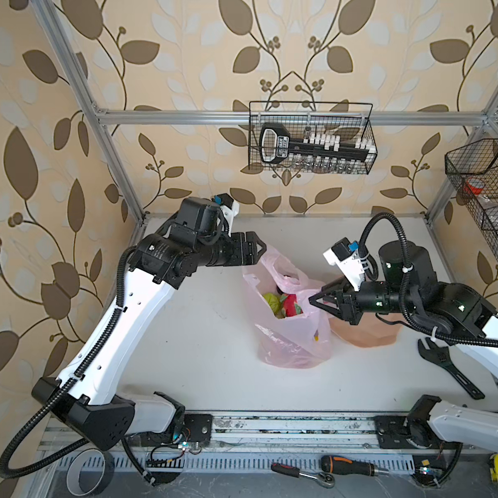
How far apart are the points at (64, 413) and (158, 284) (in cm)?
22.8
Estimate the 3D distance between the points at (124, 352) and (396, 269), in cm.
41.0
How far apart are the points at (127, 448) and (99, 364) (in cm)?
48.0
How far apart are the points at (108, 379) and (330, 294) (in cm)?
37.7
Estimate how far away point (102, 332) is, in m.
0.415
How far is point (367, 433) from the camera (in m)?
0.762
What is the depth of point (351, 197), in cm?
119.9
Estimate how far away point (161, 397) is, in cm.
66.0
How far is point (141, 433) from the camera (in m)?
0.560
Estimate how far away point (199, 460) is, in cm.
72.2
